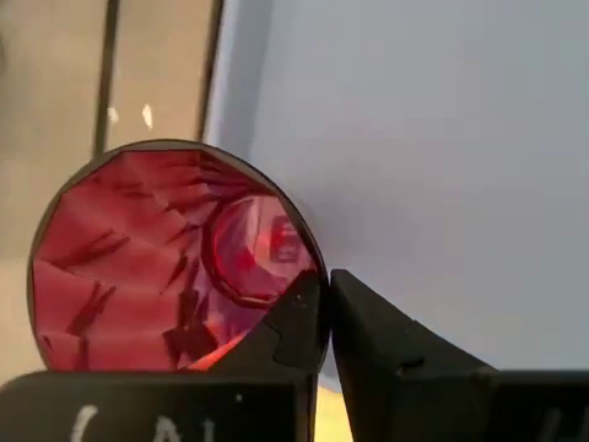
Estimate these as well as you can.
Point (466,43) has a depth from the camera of 0.194 metres.
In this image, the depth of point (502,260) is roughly 0.191 metres.
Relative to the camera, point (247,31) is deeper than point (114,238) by 0.100 metres.
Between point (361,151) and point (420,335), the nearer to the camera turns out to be point (420,335).
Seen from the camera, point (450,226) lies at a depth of 0.201 metres.
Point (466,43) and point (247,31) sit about 0.119 metres from each other.
